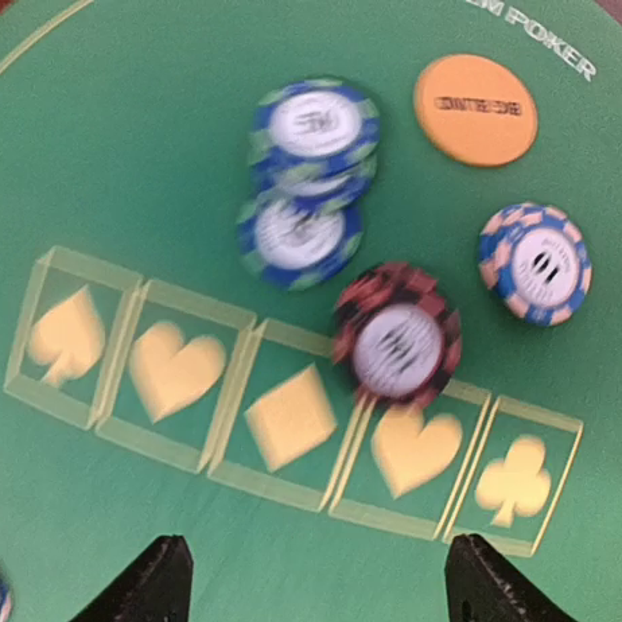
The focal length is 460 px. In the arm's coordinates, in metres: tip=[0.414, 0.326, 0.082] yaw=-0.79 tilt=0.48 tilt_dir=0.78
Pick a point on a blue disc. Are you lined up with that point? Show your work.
Blue disc: pixel (294, 248)
Going straight down, the gripper lands at: (317, 485)
Offset right in the image ≈ -0.007 m
Offset up in the image ≈ 0.083 m
Image right, in the arm's axes = (cos(yaw), sin(yaw)) = (cos(-0.79), sin(-0.79)) = (0.704, -0.710)
Image up, in the arm's axes = (-sin(yaw), cos(yaw)) = (0.710, 0.704)
Move = offset right × image right + offset up × image up = -0.007 × (0.704, -0.710) + 0.083 × (0.710, 0.704) = (0.054, 0.063) m
Goal = tip + move = (0.414, 0.326) + (0.054, 0.063) = (0.468, 0.389) m
Distance to move = √(0.054² + 0.063²) = 0.083 m
Lined up (within 0.02 m)? 0.083 ≥ 0.02, so no
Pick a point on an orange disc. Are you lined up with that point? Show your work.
Orange disc: pixel (475, 111)
Going straight down, the gripper lands at: (317, 485)
Offset right in the image ≈ 0.064 m
Offset up in the image ≈ 0.138 m
Image right, in the arm's axes = (cos(yaw), sin(yaw)) = (cos(-0.79), sin(-0.79)) = (0.704, -0.710)
Image up, in the arm's axes = (-sin(yaw), cos(yaw)) = (0.710, 0.704)
Move = offset right × image right + offset up × image up = 0.064 × (0.704, -0.710) + 0.138 × (0.710, 0.704) = (0.143, 0.052) m
Goal = tip + move = (0.414, 0.326) + (0.143, 0.052) = (0.557, 0.378) m
Distance to move = √(0.143² + 0.052²) = 0.152 m
Lined up (within 0.02 m)? 0.152 ≥ 0.02, so no
